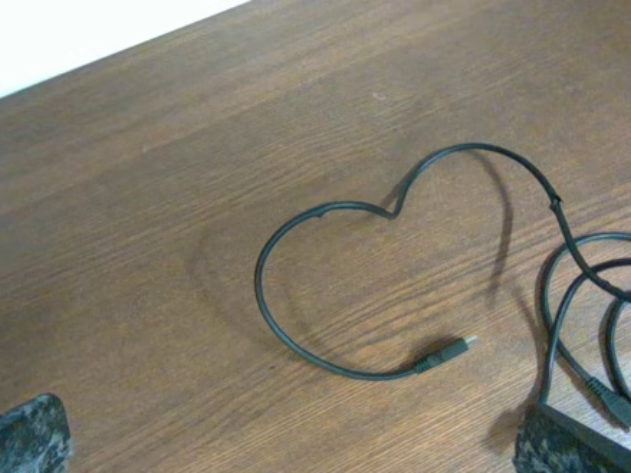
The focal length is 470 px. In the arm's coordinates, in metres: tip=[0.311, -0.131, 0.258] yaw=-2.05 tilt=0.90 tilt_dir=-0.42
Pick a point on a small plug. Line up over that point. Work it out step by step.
Small plug: pixel (621, 409)
Going straight down, the gripper lands at: (325, 463)
Error right in the picture: about 0.215 m
Error up in the picture: about 0.036 m
Picture right, in the arm's axes = (cos(yaw), sin(yaw)) = (cos(-2.05), sin(-2.05)) = (-0.461, -0.887)
Picture up, in the arm's axes = (-sin(yaw), cos(yaw)) = (0.887, -0.461)
Move = error right * picture right + error up * picture up = 0.215 * (-0.461, -0.887) + 0.036 * (0.887, -0.461) = (-0.067, -0.207) m
New position = tip + move = (0.311, -0.131) + (-0.067, -0.207) = (0.244, -0.338) m
Length of the move = sqrt((-0.067)^2 + (-0.207)^2) = 0.218 m
Lined up before the move (within 0.02 m)? 0.218 >= 0.02, so no
